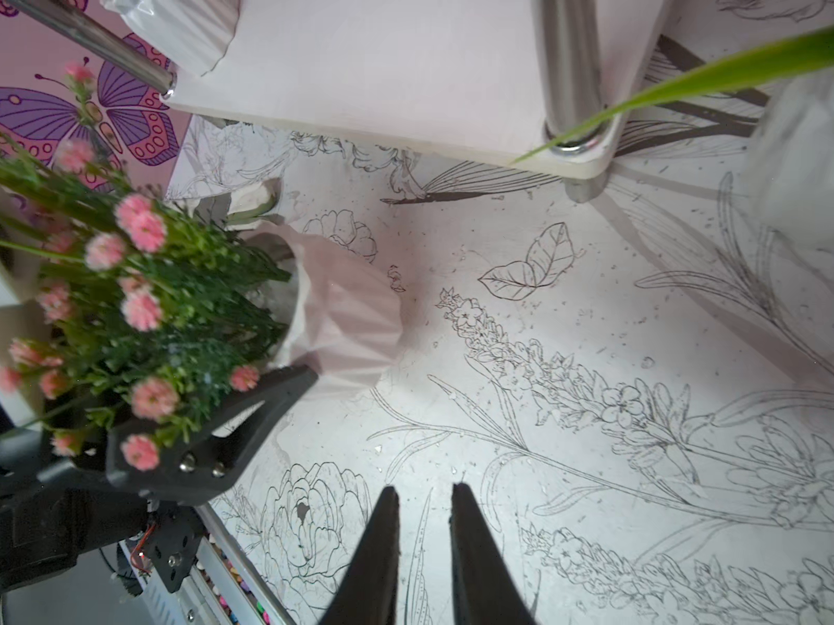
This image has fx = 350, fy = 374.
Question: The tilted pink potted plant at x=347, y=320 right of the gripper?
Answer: Nope.

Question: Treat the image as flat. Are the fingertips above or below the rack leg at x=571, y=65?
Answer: Below.

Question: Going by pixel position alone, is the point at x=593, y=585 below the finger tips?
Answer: Yep.

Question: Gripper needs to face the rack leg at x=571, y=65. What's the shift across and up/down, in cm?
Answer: Right: 5.4 centimeters / up: 10.4 centimeters.

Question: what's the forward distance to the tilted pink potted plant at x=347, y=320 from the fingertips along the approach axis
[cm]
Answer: 10.1 centimeters.

